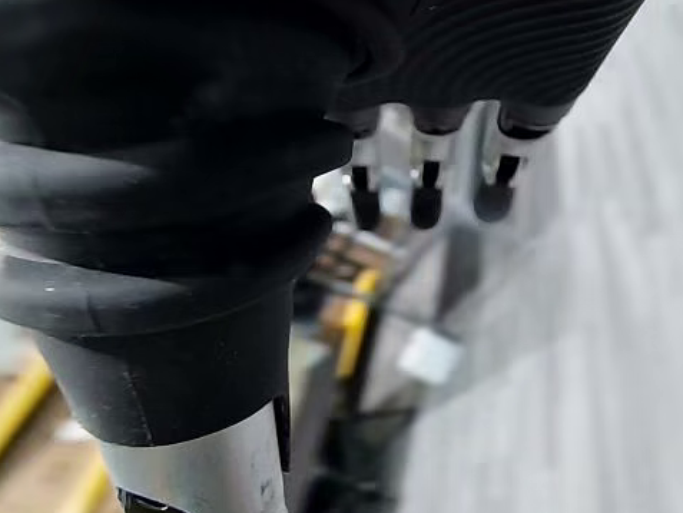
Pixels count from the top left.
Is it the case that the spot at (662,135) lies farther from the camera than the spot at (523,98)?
yep

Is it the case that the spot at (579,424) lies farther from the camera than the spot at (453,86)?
yep

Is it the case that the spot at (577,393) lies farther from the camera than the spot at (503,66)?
yep

